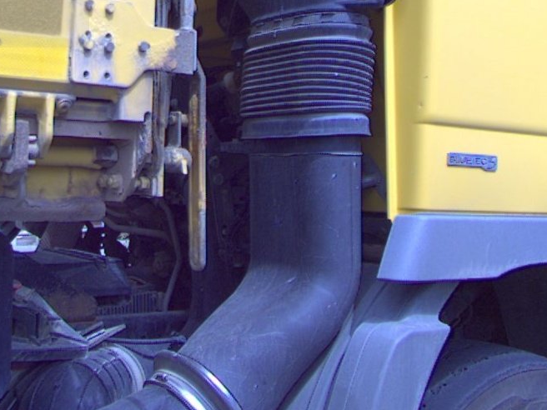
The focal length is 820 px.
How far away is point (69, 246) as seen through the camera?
3172mm

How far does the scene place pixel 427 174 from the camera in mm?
1714

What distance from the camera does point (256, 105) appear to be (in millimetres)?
1837

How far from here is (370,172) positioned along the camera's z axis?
1.78 m

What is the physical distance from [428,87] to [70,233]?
6.12 feet

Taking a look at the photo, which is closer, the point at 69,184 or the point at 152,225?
the point at 152,225

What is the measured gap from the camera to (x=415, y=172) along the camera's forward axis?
67.8 inches

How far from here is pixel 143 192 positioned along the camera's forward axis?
2.64 m

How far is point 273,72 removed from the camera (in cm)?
164

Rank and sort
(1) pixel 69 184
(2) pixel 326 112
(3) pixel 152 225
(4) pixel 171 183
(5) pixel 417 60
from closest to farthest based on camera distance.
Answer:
(2) pixel 326 112
(5) pixel 417 60
(4) pixel 171 183
(3) pixel 152 225
(1) pixel 69 184

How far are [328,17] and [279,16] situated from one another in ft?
0.31

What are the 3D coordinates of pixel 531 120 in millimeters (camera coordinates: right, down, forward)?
(501, -166, 1777)

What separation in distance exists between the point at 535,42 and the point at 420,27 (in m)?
0.32

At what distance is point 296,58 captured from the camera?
1.64 metres

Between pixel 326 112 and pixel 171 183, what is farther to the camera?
pixel 171 183

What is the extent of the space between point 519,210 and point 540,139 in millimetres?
153

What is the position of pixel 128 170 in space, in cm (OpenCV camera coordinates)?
(-47, -11, 263)

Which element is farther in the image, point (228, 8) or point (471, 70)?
point (228, 8)

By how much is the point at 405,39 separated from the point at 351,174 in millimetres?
320

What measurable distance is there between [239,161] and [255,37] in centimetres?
28

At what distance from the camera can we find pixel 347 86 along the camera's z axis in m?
1.64

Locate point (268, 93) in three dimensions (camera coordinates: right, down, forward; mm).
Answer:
(-15, -212, 1646)

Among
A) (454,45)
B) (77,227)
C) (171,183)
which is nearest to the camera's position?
(454,45)
